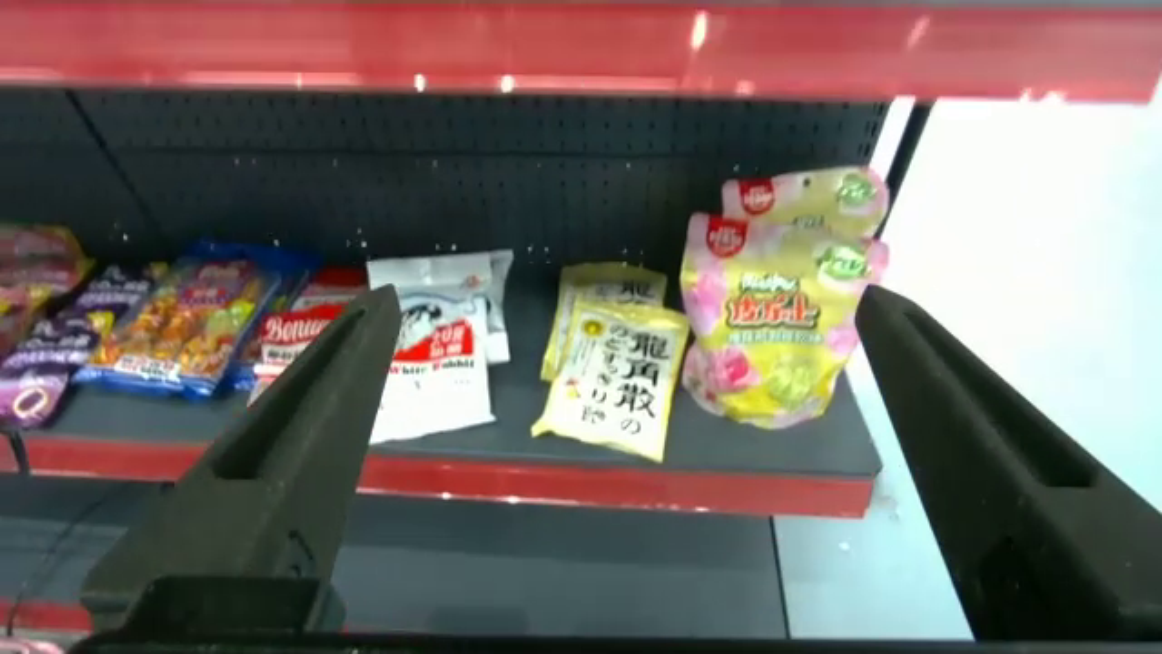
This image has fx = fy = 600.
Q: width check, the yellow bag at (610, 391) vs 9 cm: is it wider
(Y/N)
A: Y
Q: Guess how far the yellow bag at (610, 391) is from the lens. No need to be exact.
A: Around 24 in.
